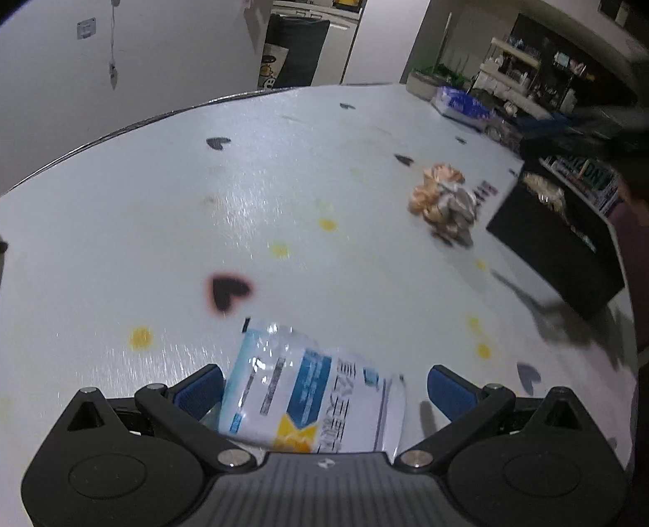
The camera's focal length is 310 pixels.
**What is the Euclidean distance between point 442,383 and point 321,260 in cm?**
I'd say 12.4 centimetres.

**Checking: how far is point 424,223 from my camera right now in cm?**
Approximately 28.5 centimetres.

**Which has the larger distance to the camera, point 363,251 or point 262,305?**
Farther: point 363,251

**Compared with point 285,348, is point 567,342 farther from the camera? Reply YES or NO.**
YES

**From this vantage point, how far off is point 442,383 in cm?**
Around 12.2 centimetres.

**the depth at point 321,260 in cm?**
Somewhere near 22.0 centimetres.

